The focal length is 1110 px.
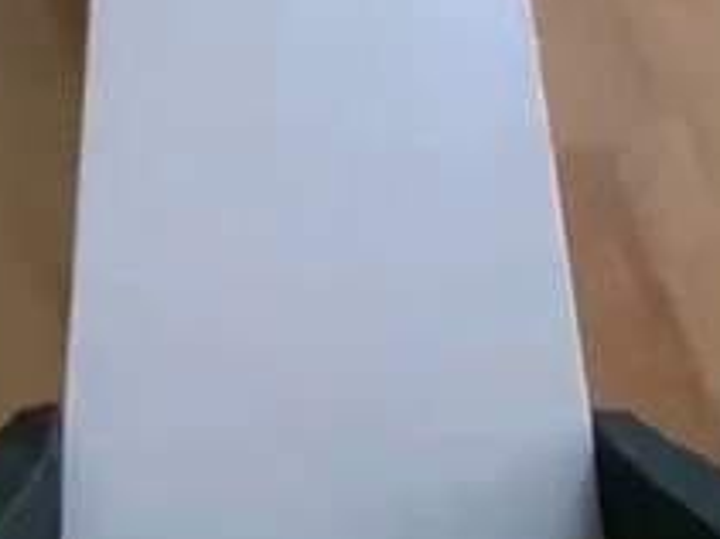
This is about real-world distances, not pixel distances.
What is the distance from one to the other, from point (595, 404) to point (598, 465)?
0.300 feet

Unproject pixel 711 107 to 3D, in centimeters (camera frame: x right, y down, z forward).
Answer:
(5.9, -2.8, 19.7)

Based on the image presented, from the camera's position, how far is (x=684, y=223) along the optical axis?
0.193 metres

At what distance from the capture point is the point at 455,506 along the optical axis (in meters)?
0.093

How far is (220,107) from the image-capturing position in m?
0.110

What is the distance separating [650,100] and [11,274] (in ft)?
0.385

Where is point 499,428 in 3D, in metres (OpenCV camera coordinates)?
(0.012, 0.014, 0.097)

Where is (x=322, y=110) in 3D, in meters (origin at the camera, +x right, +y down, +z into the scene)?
(-0.004, -0.016, 0.111)

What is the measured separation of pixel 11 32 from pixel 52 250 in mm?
45

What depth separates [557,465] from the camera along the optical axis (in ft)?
0.315

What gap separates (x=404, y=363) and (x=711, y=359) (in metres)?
0.104

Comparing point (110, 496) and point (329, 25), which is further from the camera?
point (329, 25)

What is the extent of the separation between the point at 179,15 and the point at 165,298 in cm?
3.4

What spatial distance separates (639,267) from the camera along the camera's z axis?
192mm

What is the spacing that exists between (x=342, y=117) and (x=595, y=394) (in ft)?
0.309

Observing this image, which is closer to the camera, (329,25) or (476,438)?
(476,438)

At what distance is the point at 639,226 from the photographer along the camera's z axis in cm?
19.3

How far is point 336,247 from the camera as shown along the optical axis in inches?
4.08

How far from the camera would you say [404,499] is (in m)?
0.093

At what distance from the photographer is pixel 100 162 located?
10.7 cm

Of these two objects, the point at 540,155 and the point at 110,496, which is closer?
the point at 110,496
